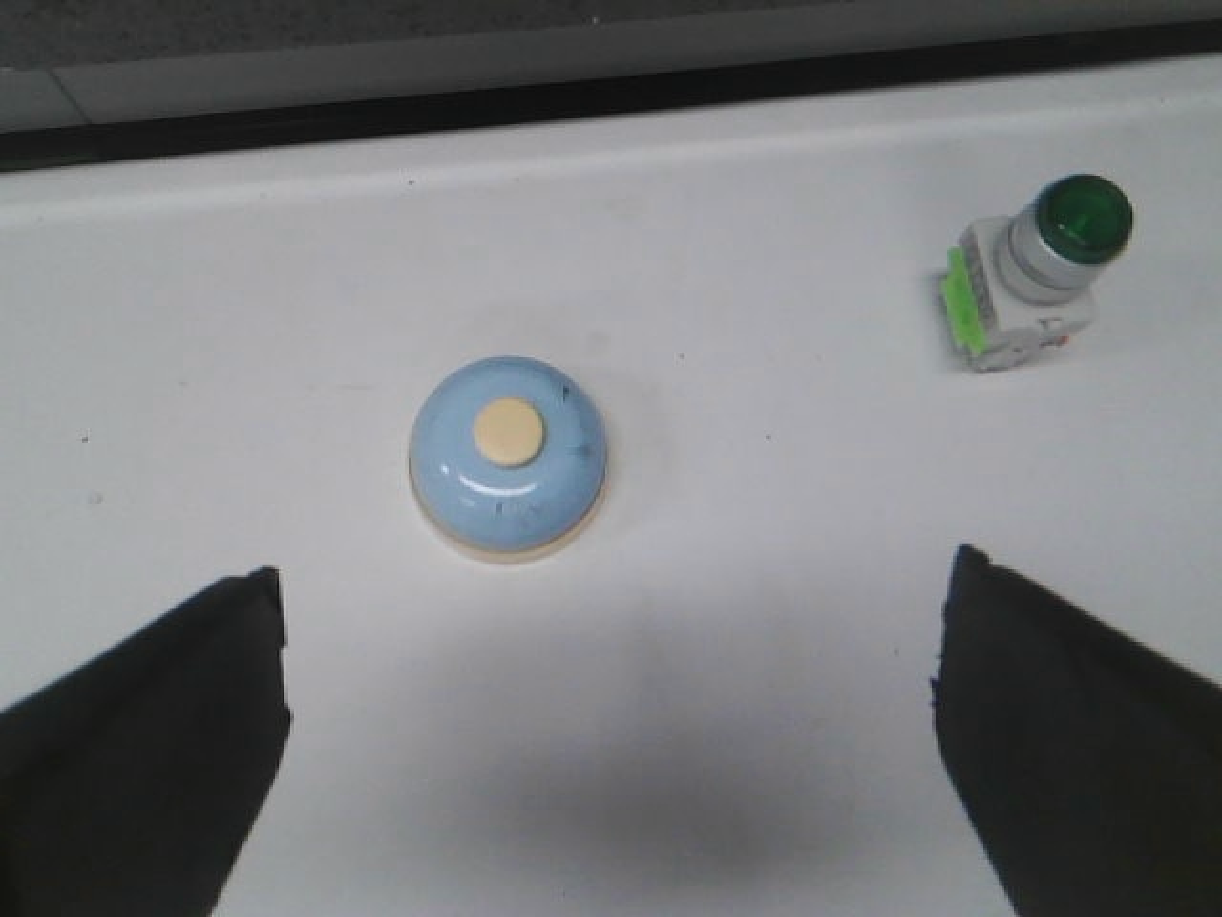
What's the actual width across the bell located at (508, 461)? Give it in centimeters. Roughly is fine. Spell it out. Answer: Six centimetres.
